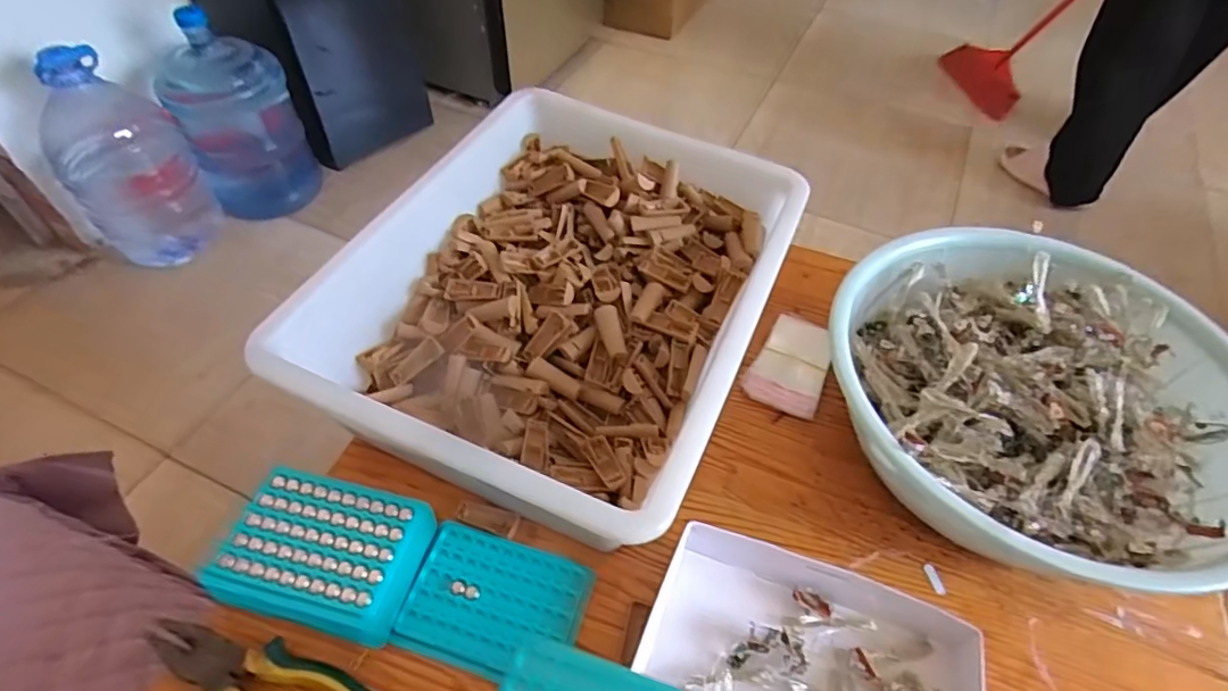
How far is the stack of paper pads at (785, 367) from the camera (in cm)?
61.2
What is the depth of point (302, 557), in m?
0.437
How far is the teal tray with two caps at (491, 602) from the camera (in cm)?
46.5
